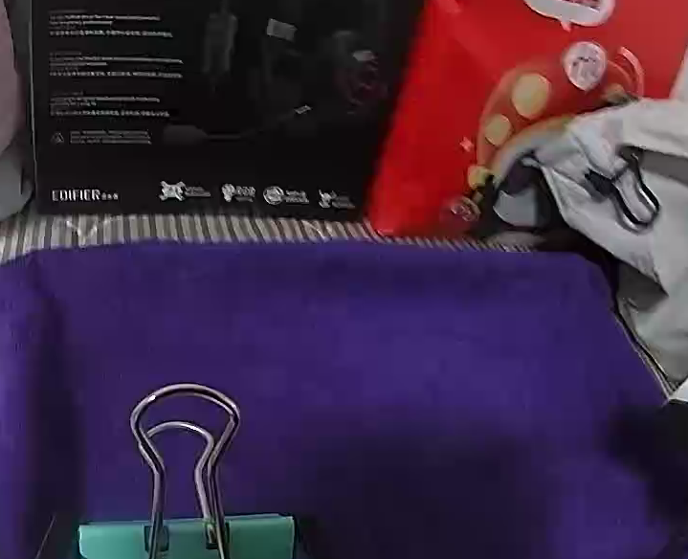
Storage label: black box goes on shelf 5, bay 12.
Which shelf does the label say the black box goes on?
Shelf 5

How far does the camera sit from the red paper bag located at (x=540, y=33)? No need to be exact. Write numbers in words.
thirty-two centimetres

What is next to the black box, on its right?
A bright red package is to the right of the black box.

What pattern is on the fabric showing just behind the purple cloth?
Thin light and dark stripes

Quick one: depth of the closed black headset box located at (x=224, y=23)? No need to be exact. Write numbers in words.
twenty-eight centimetres

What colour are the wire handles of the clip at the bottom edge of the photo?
The wire handles are silver.

